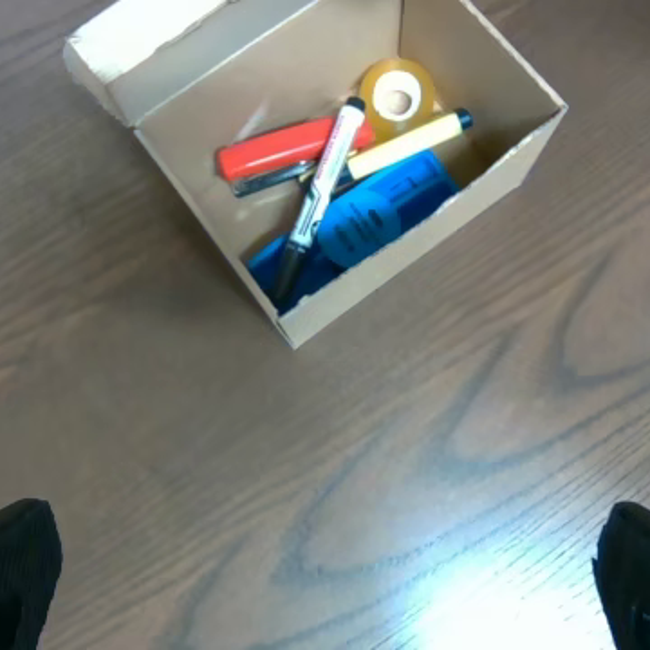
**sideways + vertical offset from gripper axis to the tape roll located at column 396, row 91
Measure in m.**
right: 0.051 m, then up: 0.040 m

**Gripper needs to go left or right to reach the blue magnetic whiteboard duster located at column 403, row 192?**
right

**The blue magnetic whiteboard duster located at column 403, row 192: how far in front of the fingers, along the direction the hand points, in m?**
around 0.306 m

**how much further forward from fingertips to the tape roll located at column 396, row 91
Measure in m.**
around 0.361 m

